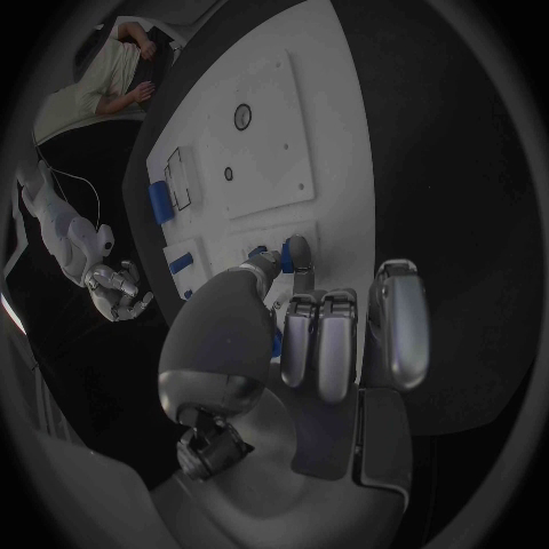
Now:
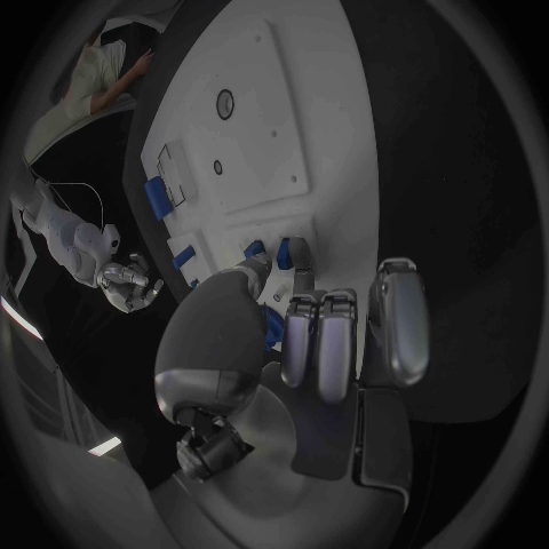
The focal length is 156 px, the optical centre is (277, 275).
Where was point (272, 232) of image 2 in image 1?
[277, 237]
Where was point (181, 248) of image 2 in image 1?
[178, 255]
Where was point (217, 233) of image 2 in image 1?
[219, 241]
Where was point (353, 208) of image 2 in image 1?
[353, 215]
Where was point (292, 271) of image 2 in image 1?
[292, 274]
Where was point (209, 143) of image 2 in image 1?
[223, 151]
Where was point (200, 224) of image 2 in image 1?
[202, 231]
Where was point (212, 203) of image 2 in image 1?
[217, 209]
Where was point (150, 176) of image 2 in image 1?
[154, 181]
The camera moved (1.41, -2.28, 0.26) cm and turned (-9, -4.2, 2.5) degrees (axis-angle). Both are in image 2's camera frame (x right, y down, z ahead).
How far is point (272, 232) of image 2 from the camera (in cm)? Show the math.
In image 1: (277, 237)
Lens distortion: too large to triangulate
Depth ≈ 14.8 cm
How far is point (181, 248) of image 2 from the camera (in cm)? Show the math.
In image 1: (178, 255)
Lens distortion: too large to triangulate
Depth ≈ 28.0 cm
